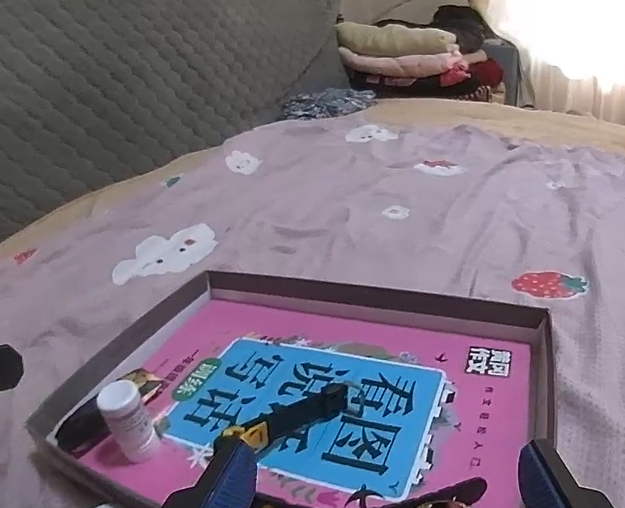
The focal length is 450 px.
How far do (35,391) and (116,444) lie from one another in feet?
0.405

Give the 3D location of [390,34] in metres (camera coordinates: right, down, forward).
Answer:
(0.295, -0.963, 1.792)

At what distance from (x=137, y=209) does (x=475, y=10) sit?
8.234 ft

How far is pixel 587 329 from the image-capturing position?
0.315 m

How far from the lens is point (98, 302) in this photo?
0.446 metres

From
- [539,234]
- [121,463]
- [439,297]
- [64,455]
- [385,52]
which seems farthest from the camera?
[385,52]

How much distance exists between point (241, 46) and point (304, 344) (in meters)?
1.217

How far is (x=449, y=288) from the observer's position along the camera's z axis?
40.2 cm

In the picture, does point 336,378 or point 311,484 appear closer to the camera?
point 311,484

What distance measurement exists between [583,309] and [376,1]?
2731mm

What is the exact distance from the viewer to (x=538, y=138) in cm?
103.3

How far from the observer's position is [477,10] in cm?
235.3

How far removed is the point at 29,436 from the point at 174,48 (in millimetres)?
1048

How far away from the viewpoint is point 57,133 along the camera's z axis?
2.615 ft

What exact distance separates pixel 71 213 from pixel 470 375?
29.49 inches

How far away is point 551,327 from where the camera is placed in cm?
26.9

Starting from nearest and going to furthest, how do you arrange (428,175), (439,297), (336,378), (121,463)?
(121,463) < (336,378) < (439,297) < (428,175)

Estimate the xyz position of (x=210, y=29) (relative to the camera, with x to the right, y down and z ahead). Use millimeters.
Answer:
(-311, -650, 1178)

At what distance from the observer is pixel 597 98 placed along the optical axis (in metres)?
2.210

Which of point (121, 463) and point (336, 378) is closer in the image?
point (121, 463)

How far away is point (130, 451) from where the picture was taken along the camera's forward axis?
0.238 meters

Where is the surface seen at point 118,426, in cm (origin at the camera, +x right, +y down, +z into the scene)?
(-11.4, 9.2, 22.9)

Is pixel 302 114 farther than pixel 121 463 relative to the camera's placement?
Yes
